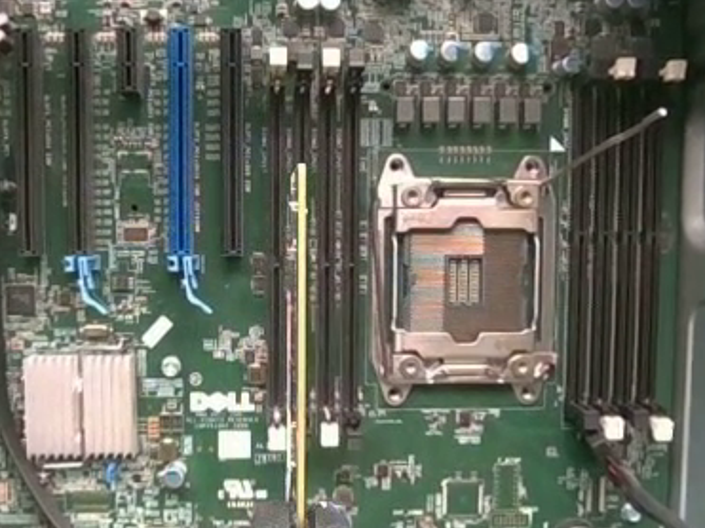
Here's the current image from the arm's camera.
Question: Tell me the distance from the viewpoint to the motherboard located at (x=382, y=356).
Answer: Approximately 0.310 m

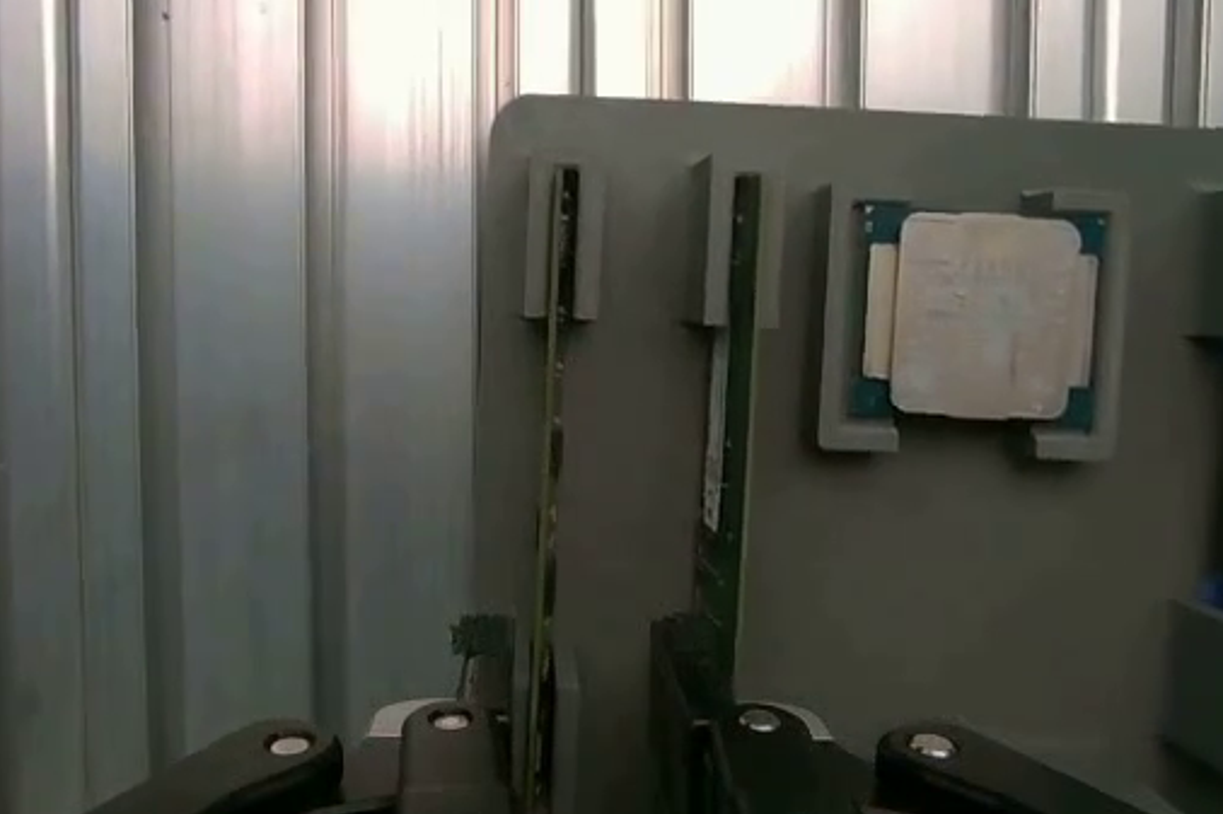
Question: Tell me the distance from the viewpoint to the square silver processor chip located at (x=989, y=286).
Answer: Approximately 0.199 m

